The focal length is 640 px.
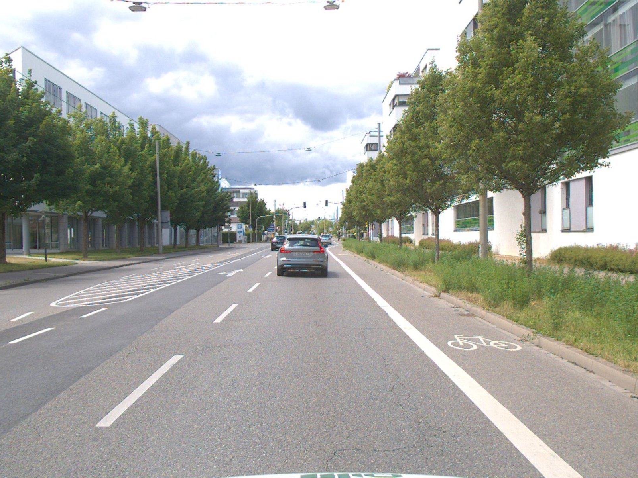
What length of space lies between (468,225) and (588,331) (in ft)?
139

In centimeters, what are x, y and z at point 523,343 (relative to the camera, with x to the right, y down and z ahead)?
(285, 140, 899)

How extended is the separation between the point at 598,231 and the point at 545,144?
1545 cm

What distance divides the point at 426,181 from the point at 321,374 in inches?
738

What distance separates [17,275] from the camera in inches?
1090

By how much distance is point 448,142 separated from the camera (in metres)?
15.4

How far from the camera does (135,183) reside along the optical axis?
52.3 m

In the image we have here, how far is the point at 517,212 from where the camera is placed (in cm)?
3808

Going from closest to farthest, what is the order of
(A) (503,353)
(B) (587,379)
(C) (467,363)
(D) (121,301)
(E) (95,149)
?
(B) (587,379) < (C) (467,363) < (A) (503,353) < (D) (121,301) < (E) (95,149)

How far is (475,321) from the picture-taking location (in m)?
11.3

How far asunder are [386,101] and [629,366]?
68259 mm

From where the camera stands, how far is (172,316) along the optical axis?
11935mm

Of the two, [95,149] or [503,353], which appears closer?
[503,353]

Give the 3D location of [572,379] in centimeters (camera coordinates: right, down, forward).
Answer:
(268, 141, 683)

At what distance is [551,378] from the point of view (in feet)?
22.5

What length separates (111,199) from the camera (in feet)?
154

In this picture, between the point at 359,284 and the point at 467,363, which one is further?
the point at 359,284

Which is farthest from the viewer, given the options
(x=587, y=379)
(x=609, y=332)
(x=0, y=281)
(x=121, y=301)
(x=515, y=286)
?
(x=0, y=281)

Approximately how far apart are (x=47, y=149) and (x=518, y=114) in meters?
25.1

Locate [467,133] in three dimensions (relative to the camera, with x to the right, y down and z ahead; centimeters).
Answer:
(343, -232, 1486)

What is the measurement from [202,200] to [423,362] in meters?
70.1

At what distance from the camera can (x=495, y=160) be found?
14612 millimetres

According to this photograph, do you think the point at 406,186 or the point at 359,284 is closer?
the point at 359,284
